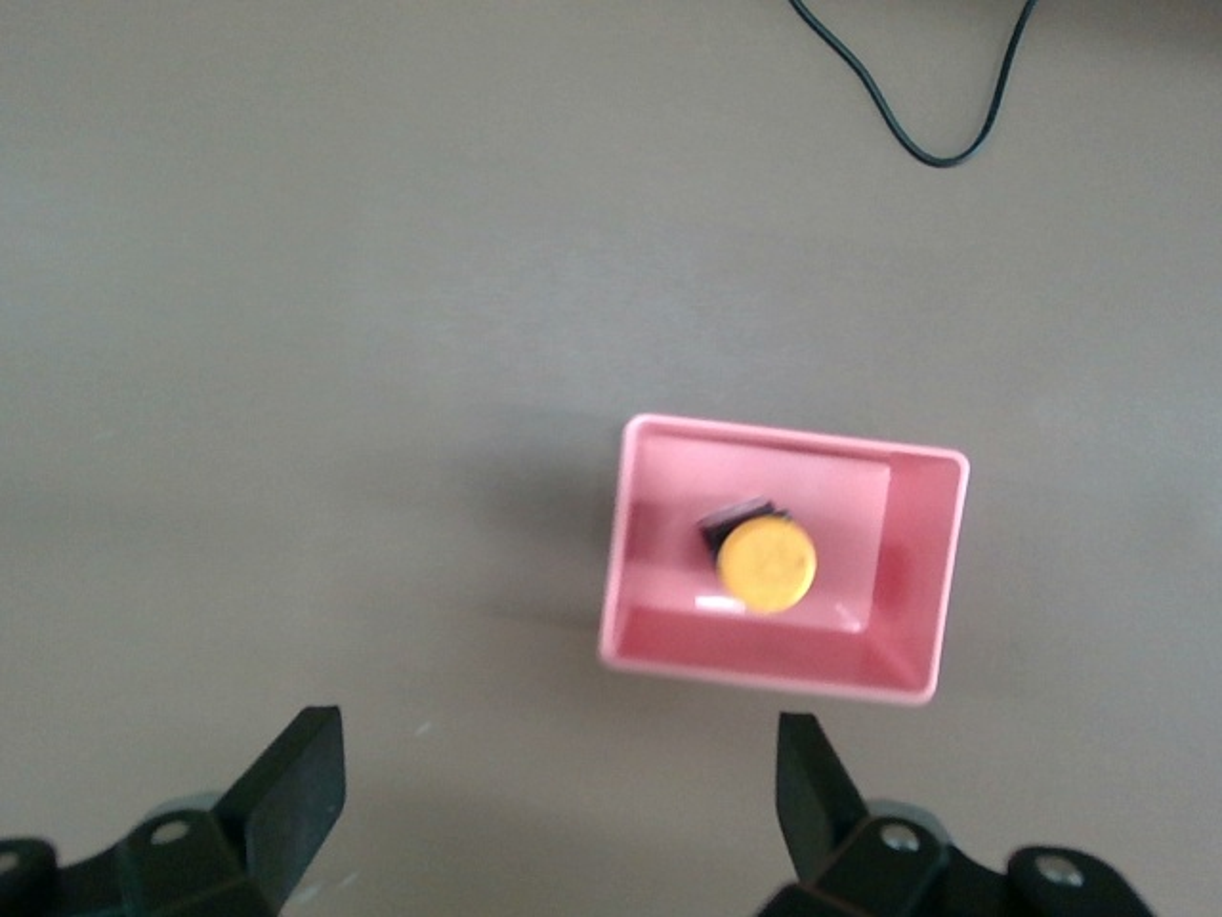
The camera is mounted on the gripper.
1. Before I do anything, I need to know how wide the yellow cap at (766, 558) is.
It's about 39 millimetres across.
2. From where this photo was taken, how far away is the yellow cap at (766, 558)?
Depth: 298 millimetres.
